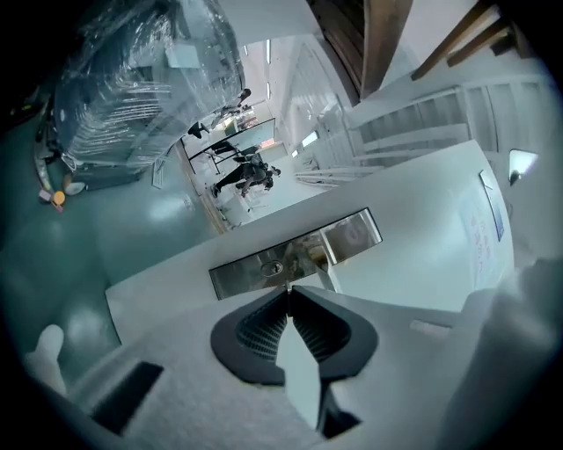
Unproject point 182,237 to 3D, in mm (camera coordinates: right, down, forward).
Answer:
(-1064, 144, 1203)

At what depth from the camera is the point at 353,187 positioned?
230mm

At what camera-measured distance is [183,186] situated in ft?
4.728

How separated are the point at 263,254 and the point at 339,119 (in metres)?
2.627

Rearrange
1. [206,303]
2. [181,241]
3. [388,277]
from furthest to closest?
1. [181,241]
2. [206,303]
3. [388,277]

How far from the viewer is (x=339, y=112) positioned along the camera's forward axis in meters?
1.692

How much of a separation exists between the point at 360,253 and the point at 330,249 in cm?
5.8

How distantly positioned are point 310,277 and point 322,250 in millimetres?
48

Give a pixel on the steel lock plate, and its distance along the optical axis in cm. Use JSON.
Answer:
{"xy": [246, 271], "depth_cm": 22.1}

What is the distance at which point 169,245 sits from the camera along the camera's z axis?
1.011 metres

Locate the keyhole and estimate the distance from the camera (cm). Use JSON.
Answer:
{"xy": [274, 267], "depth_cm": 21.6}

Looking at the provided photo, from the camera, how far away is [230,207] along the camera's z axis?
100.22 inches

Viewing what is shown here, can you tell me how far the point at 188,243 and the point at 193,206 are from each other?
546 millimetres

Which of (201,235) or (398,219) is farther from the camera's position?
(201,235)

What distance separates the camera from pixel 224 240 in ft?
0.784

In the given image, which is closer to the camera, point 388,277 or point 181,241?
point 388,277

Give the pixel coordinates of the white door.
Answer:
[413,263]

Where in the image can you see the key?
[288, 284]

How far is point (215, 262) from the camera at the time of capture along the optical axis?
23.4cm

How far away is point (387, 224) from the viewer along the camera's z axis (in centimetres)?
21.3

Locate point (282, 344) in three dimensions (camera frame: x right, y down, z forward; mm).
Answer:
(-1, 226, 197)
